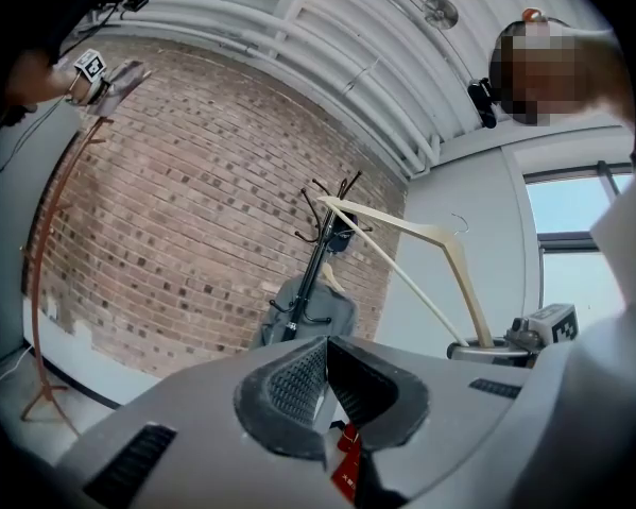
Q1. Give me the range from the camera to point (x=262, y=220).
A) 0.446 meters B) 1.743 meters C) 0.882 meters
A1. C

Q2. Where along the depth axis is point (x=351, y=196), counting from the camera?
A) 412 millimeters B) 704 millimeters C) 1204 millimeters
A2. C

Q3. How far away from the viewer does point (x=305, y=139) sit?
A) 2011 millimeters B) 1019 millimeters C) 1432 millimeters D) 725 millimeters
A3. B

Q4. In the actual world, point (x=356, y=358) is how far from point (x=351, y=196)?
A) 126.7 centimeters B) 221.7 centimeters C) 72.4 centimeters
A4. A

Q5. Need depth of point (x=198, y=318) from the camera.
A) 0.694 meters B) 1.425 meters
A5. A

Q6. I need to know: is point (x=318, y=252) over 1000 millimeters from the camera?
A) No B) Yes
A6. A

